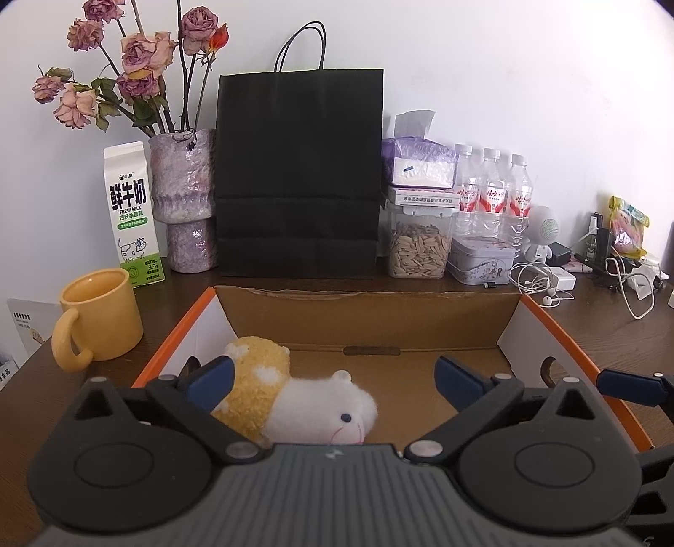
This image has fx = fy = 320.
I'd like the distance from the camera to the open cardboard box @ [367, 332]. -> Roughly 31.8 cm from the viewpoint.
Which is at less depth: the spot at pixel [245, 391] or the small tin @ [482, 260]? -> That would be the spot at pixel [245, 391].
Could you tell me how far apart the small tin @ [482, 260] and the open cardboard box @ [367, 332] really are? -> Around 27.3 cm, point to point.
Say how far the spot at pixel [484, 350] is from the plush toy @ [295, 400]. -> Close to 22.9 cm.
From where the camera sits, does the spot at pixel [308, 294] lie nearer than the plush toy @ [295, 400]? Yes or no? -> No.
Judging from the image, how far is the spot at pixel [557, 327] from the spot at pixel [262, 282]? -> They're about 40.8 cm apart.
